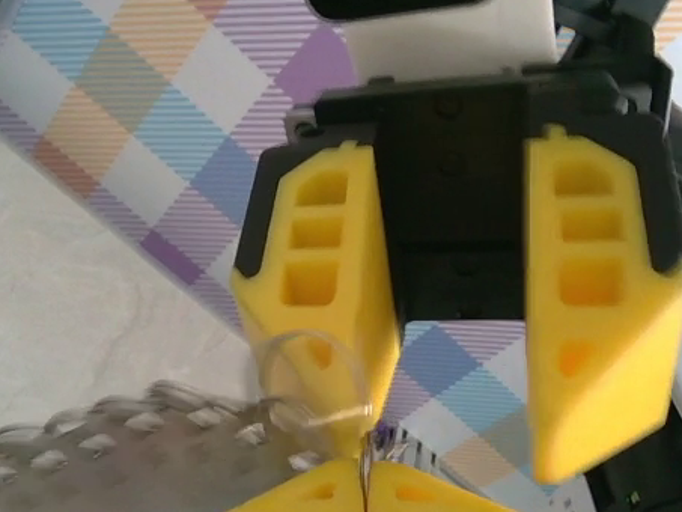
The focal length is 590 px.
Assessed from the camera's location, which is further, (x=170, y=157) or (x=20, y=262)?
(x=170, y=157)

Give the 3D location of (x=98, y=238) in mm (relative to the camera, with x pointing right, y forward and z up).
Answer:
(-280, 694, 20)

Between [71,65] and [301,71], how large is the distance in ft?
0.92

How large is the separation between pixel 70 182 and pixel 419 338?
50.2 cm

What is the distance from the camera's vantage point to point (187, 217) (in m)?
0.77

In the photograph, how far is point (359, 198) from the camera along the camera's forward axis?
4.71 inches

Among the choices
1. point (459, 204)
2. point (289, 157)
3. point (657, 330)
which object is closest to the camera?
point (657, 330)

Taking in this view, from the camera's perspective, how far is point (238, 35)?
0.65 m

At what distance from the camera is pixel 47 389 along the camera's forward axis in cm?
53.8

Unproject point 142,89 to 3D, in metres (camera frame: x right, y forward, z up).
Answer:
(-0.233, 0.705, 0.195)

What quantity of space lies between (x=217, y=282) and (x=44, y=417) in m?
0.32

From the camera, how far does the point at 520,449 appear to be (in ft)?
2.75

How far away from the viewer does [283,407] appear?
10.3cm

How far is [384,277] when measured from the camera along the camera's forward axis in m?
0.14

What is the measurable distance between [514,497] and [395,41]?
0.88m

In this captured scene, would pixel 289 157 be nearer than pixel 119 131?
Yes

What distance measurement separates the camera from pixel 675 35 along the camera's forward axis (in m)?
0.56

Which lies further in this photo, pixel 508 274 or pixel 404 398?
pixel 404 398

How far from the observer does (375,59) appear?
16.1cm

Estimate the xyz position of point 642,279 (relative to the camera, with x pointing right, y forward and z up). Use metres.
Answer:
(0.049, 0.094, -0.004)

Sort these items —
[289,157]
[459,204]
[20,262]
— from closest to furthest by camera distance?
[289,157]
[459,204]
[20,262]

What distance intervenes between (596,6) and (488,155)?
8.8cm

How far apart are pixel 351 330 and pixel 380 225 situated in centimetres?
4.3
